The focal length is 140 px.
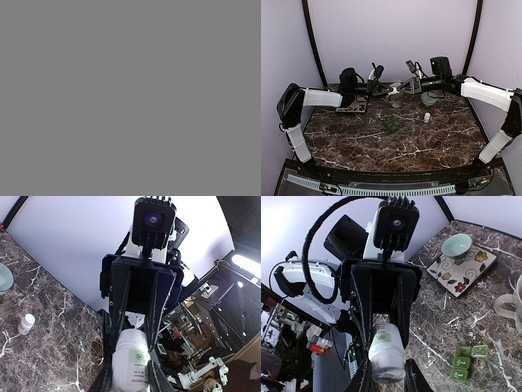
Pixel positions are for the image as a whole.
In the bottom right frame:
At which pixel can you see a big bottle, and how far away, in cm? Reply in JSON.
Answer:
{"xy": [386, 353], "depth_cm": 9.2}

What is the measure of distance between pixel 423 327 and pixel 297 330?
128.6 cm

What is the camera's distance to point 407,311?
12.9cm

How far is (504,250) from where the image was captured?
346 mm

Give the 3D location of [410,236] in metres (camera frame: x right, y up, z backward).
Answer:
(0.021, 0.054, -0.123)

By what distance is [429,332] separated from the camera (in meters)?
0.403

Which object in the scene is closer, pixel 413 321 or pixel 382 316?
pixel 413 321

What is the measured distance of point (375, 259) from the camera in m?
0.170

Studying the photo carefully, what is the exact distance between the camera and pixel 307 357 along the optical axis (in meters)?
2.765

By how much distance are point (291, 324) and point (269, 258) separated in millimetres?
849

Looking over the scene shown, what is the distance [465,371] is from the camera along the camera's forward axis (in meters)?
0.247

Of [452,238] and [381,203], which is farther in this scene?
[452,238]

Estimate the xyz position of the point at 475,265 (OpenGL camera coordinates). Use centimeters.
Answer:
(29.2, 9.4, -39.8)

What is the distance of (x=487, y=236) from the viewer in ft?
1.388

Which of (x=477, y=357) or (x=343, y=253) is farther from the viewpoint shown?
(x=477, y=357)

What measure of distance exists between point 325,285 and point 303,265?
206 mm

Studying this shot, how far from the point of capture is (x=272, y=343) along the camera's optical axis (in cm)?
236.2

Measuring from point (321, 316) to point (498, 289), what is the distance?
892 millimetres
